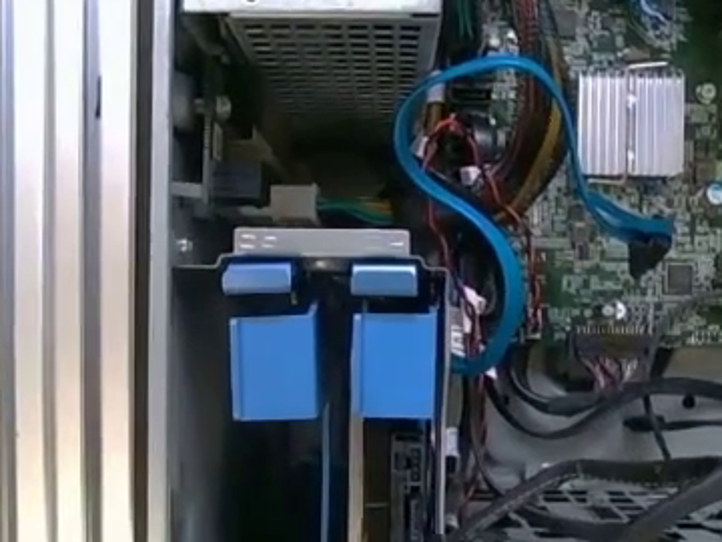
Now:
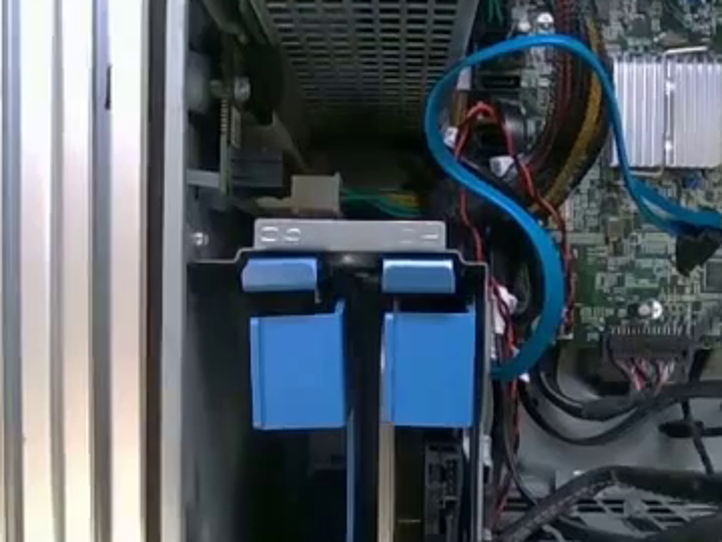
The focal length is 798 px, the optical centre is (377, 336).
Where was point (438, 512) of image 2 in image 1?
[403, 498]
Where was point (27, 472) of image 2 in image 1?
[20, 466]
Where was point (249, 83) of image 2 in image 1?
[230, 101]
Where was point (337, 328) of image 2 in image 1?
[311, 327]
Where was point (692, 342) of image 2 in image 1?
[654, 341]
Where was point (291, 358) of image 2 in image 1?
[268, 355]
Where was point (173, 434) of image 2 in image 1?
[159, 425]
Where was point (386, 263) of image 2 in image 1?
[355, 268]
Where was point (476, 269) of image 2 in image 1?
[437, 274]
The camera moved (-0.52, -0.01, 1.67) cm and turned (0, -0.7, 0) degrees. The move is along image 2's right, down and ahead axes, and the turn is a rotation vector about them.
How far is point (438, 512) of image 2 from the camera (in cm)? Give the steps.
Same point in image 1: (403, 498)
Lens distortion: small
With the camera's turn undone = (403, 498) rotated by (0, 0.7, 0) degrees = (413, 498)
Shift in x = 413 - 438 = -25 px
Pixels from centre = 413 - 377 = 36 px
Depth = (focal length * move right - pixels from centre * move ahead) / shift = (798 * (-0.52) - 36 * 1.67) / (-25) = (-414.96 - 60.12) / (-25) = -475.08 / (-25) = 19.0 cm
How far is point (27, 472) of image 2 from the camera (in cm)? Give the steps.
Same point in image 1: (20, 466)
Lens distortion: small
With the camera's turn undone = (20, 466) rotated by (0, 0.7, 0) degrees = (32, 465)
Shift in y = 465 - 472 = -7 px, too small to triangulate
Estimated depth ~ 34.0 cm
